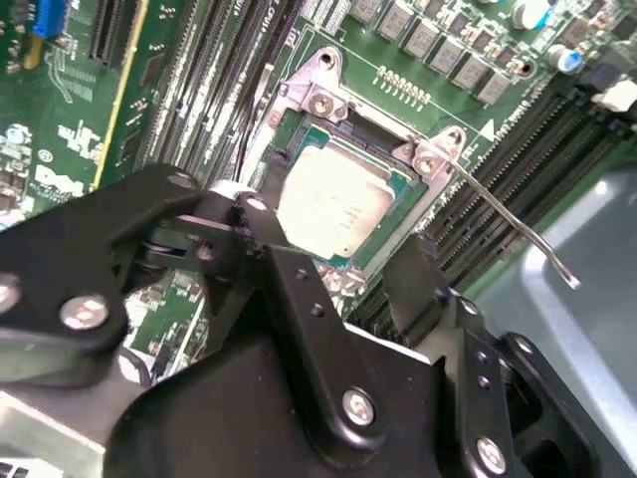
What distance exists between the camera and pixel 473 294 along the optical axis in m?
0.193

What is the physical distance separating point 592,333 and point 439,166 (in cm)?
8.2

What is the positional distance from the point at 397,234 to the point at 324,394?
121 millimetres

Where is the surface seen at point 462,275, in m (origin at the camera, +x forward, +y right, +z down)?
(0.187, 0.069, 0.018)

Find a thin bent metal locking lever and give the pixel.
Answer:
(534, 239)

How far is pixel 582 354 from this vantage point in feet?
0.458

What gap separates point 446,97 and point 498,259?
81mm

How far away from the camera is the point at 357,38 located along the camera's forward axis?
13.2 cm

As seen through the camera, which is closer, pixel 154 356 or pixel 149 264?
pixel 149 264

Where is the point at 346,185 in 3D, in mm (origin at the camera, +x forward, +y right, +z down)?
(155, 12, -20)

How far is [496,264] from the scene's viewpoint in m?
0.183

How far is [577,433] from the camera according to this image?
87mm

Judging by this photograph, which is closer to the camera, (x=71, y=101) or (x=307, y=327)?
(x=307, y=327)

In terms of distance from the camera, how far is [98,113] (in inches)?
5.86

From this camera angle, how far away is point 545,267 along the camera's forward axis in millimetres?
171

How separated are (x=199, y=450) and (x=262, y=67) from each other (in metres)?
0.122

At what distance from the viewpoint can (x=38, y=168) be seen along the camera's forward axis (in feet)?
0.533

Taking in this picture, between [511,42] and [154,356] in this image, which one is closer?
[511,42]
